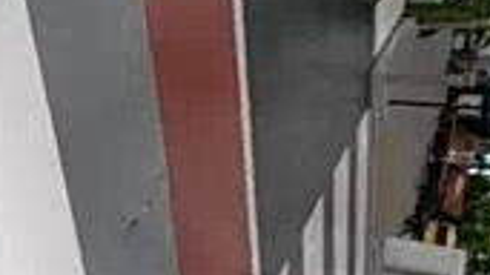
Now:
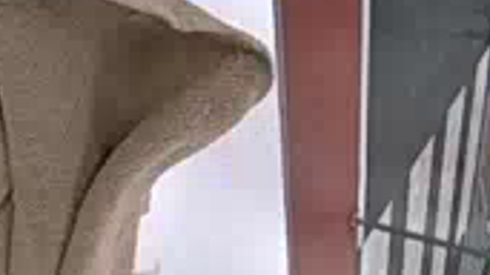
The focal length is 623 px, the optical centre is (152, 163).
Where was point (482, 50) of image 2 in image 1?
[361, 113]
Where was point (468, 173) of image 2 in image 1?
[360, 230]
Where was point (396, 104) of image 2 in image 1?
[282, 169]
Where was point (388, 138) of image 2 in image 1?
[277, 202]
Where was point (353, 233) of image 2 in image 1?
out of view
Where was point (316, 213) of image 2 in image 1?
out of view
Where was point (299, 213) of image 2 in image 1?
out of view
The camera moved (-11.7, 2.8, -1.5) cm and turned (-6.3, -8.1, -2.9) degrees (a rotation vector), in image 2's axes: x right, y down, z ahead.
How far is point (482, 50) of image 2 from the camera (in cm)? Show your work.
In image 1: (361, 113)
Lens distortion: small
Without the rotation = (361, 113) rotated by (6.3, 8.1, 2.9) degrees = (473, 52)
Parallax in x = 473 - 482 = -9 px, too small to triangulate
Estimated depth ≈ 581.4 cm
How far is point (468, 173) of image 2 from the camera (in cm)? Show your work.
In image 1: (360, 230)
Lens distortion: small
Without the rotation = (360, 230) rotated by (6.3, 8.1, 2.9) degrees = (459, 176)
Parallax in x = 459 - 468 = -9 px, too small to triangulate
Estimated depth ≈ 637.7 cm
